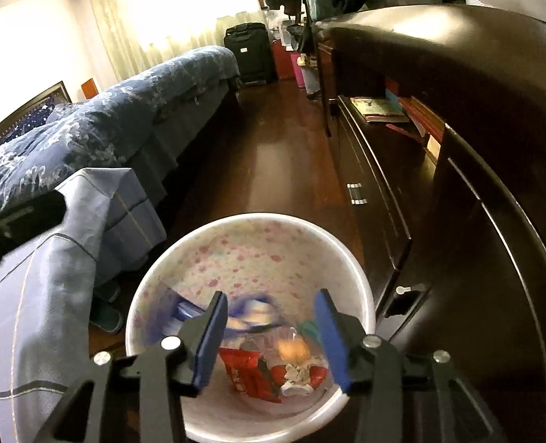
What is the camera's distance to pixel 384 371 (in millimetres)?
56

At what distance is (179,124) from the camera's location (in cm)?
95.6

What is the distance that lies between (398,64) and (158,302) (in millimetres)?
369

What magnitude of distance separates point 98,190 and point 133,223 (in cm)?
14.5

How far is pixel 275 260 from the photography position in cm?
29.1

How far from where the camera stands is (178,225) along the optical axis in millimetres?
946

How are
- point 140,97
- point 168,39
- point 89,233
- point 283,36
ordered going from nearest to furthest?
1. point 89,233
2. point 140,97
3. point 283,36
4. point 168,39

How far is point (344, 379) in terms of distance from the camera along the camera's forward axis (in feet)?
0.202

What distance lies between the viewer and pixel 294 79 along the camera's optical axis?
229.9 cm

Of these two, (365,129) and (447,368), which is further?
(365,129)

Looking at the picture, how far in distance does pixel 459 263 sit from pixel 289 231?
164 mm

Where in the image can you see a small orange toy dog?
(291, 349)

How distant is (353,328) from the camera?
83mm

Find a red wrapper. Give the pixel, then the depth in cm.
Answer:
(247, 371), 28.2 cm

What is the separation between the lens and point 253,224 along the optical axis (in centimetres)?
25.4

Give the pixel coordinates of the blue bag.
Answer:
[252,311]

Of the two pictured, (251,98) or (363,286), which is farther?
(251,98)

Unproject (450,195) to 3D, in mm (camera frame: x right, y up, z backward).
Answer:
(146, 24, -159)

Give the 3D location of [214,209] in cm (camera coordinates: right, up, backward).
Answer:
(-24.0, 5.0, -97.4)

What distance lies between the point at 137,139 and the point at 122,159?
104 millimetres
